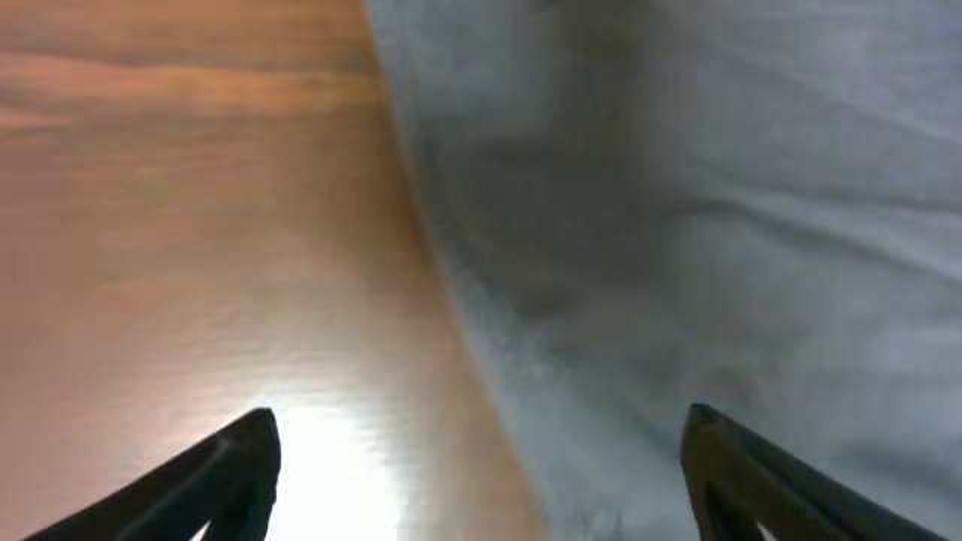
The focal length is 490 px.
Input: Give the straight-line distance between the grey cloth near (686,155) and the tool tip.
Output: About 5.7in from the grey cloth near (686,155).
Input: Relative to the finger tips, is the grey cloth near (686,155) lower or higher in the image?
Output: The grey cloth near (686,155) is higher in the image.
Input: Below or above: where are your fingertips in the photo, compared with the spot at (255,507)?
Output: In the photo, the fingertips are above the spot at (255,507).
